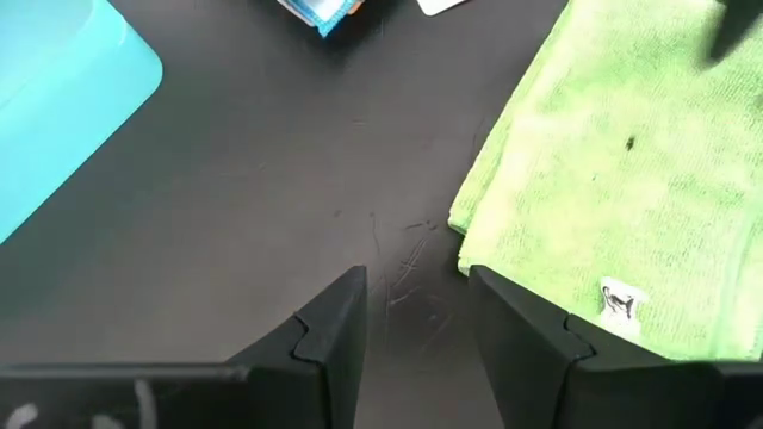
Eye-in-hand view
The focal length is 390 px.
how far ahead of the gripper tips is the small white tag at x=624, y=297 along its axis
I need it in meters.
0.085 m
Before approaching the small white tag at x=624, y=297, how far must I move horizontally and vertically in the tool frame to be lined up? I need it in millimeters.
right 120 mm; down 56 mm
